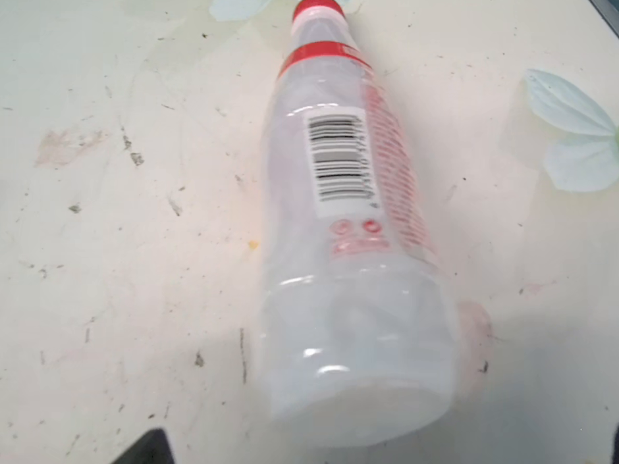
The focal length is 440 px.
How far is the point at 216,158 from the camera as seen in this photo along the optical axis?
0.221m

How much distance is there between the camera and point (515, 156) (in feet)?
0.664

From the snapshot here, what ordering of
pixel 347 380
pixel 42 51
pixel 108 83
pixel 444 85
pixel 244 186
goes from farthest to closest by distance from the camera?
pixel 42 51 > pixel 108 83 > pixel 444 85 > pixel 244 186 > pixel 347 380

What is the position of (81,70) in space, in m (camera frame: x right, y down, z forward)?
(-0.122, -0.085, 0.266)

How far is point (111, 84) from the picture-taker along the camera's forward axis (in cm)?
25.7

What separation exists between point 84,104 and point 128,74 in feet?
0.089

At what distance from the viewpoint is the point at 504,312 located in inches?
6.49

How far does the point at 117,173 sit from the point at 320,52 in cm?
10.9

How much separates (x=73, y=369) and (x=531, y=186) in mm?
195

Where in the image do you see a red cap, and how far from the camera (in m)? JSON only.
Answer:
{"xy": [319, 6], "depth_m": 0.227}

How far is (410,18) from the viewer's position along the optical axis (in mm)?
269

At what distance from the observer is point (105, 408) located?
168 mm

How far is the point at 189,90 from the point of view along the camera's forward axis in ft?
0.817

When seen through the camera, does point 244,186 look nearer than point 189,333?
No

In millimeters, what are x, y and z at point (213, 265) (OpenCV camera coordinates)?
(-36, 12, 191)

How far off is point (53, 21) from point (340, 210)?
0.846 feet

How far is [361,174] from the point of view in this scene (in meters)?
0.141
